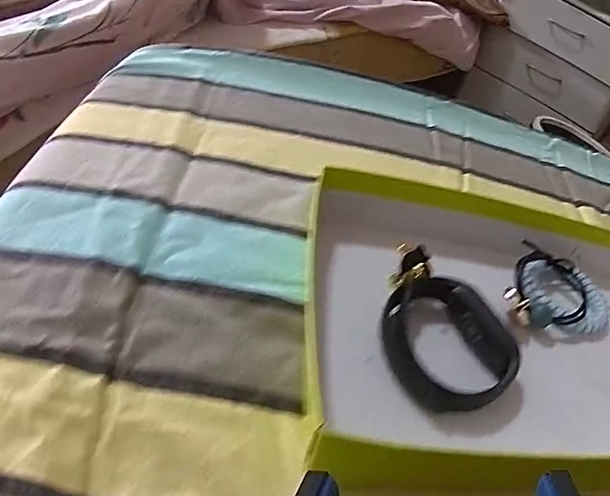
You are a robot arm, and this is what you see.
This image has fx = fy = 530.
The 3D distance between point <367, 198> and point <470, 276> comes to 6.6 cm.
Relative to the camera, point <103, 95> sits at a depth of 34.5 cm.
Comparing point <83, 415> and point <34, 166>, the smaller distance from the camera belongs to point <83, 415>.
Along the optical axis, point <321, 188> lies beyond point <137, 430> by 8.3 cm.
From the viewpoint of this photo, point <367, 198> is 26.8 cm away.
